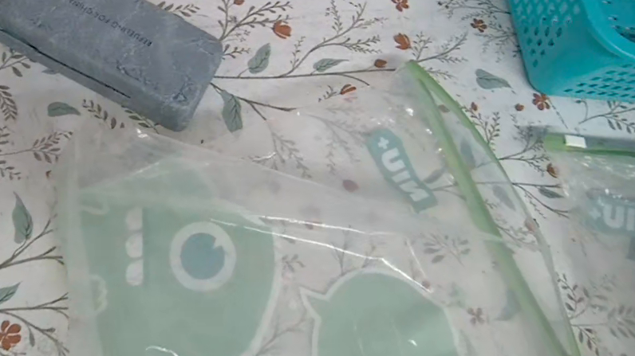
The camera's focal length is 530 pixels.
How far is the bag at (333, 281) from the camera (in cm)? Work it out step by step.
True size ~ 32.7 cm
Endpoints: (70, 337), (532, 239)
Size in the image = sqrt((532 - 70)**2 + (337 - 239)**2) = 472 px
Depth = focal length * true size / size in the image = 530 * 32.7 / 472 = 36.7 cm
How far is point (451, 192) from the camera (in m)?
0.399
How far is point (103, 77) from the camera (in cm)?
36.8
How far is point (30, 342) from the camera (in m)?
0.318
